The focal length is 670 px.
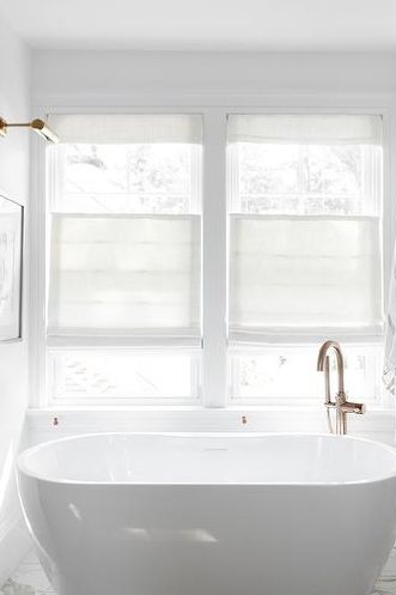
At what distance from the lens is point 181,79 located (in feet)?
10.9

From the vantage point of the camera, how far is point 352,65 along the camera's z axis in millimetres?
3338

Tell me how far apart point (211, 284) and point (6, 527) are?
57.5 inches

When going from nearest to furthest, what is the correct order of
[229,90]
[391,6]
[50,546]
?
[50,546] < [391,6] < [229,90]

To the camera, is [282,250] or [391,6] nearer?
[391,6]

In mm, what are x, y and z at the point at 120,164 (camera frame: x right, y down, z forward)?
(-395, -674, 3428)

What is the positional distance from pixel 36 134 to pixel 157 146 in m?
0.61

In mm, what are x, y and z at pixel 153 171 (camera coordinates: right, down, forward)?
(-225, -639, 3430)

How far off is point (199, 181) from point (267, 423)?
1255 mm

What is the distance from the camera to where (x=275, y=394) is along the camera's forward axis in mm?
3445

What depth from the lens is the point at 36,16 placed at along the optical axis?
296cm

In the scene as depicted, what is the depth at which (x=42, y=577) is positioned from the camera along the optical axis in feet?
9.64

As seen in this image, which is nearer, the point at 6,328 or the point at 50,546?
the point at 50,546

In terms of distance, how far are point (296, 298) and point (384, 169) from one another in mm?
797

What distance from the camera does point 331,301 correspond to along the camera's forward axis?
3335mm

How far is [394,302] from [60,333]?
161 cm

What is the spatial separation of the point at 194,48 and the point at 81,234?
106 cm

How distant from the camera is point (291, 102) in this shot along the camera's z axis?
3.35 metres

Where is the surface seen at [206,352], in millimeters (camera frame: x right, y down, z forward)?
(42, 275, 3363)

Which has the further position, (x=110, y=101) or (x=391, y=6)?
(x=110, y=101)

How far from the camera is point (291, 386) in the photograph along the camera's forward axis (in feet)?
11.3

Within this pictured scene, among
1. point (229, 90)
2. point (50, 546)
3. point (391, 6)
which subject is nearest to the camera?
point (50, 546)

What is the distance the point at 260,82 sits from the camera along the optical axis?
3.34 m
